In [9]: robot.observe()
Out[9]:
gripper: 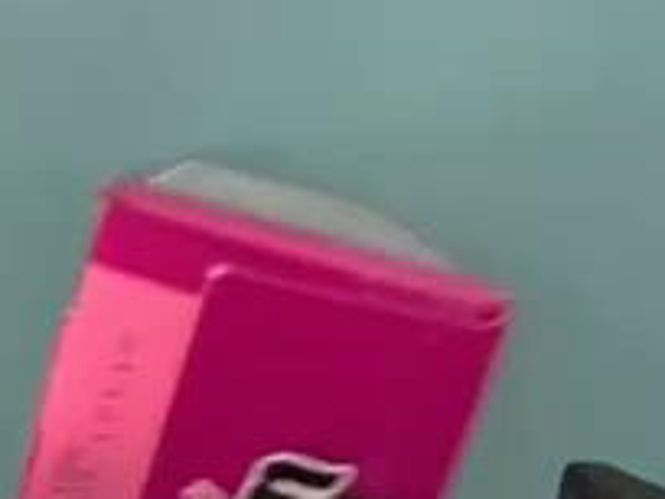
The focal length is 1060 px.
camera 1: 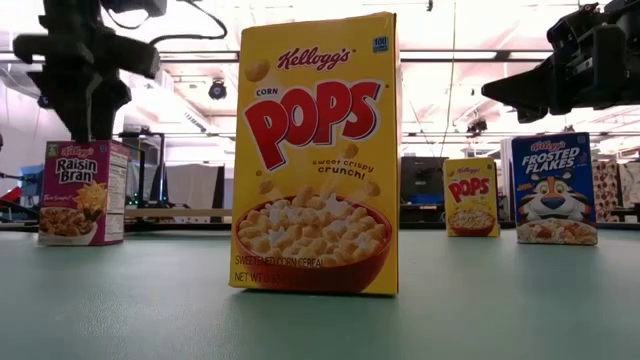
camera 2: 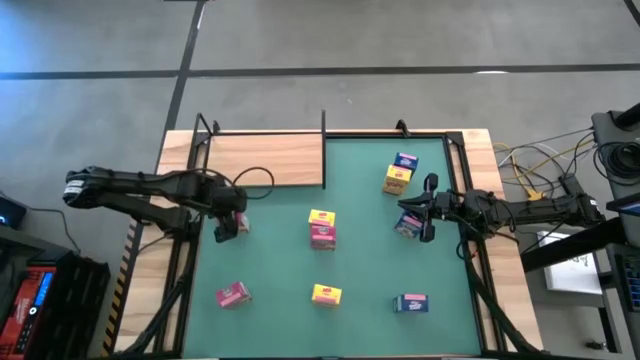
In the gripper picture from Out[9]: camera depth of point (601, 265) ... 23.7 centimetres
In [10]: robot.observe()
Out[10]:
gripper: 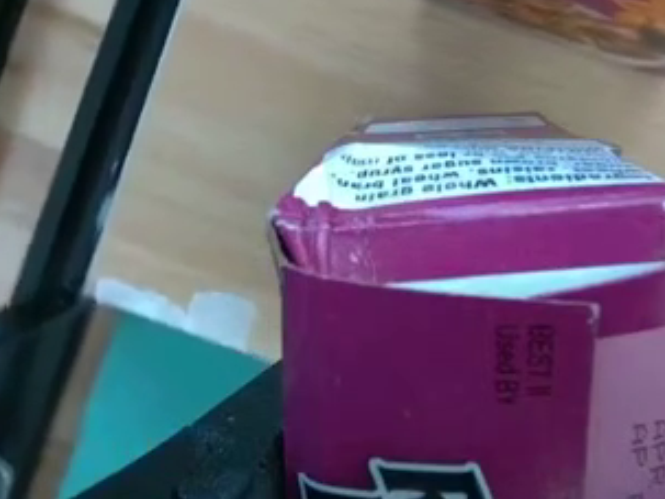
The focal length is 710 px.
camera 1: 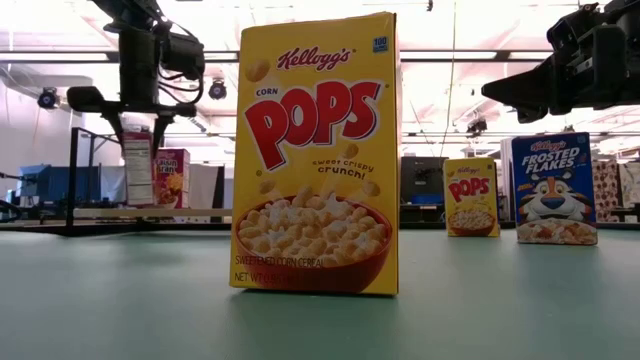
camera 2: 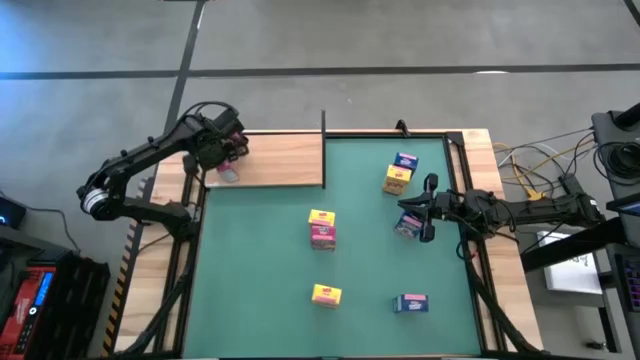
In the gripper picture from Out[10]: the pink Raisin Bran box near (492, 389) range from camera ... 6.2 centimetres
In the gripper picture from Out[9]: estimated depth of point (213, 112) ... 22.7 centimetres
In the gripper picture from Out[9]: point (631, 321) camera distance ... 23.9 centimetres
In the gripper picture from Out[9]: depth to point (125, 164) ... 22.7 centimetres
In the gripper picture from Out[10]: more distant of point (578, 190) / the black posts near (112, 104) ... the black posts near (112, 104)
